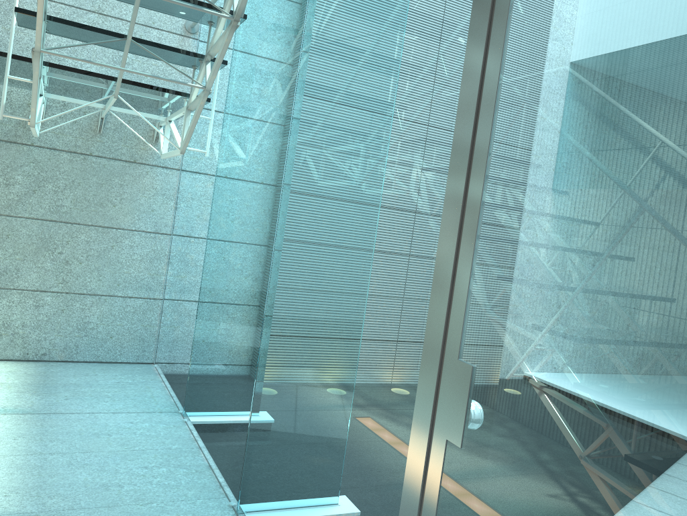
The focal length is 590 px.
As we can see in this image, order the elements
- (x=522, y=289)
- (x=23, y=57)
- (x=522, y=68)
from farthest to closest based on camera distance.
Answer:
(x=23, y=57)
(x=522, y=68)
(x=522, y=289)

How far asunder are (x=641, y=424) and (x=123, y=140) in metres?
3.34

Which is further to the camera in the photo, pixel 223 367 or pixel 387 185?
pixel 223 367

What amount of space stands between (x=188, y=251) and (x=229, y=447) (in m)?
1.30

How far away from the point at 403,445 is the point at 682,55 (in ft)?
2.72

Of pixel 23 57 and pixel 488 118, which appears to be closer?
pixel 488 118

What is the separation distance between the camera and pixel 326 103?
1727mm

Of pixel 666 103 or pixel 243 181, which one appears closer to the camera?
pixel 666 103

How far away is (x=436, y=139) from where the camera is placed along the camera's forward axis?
120cm

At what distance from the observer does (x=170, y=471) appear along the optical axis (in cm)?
225

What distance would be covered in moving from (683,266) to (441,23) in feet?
2.44

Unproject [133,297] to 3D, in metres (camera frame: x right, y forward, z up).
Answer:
(-1.27, 3.61, -0.36)

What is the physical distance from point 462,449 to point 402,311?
1.04ft

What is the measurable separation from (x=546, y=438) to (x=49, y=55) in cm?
338

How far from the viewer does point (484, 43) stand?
1.08 metres

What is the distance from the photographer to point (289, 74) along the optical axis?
2.05 metres

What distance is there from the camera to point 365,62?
1.53 metres

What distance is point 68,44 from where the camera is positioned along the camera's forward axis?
335cm

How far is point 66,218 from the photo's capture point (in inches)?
134

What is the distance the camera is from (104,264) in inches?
139

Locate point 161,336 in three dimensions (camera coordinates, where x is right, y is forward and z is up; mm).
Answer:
(-1092, 3566, -596)

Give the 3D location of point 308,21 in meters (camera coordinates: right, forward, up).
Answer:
(-0.11, 1.94, 0.70)

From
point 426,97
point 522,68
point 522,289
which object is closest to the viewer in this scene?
point 522,289
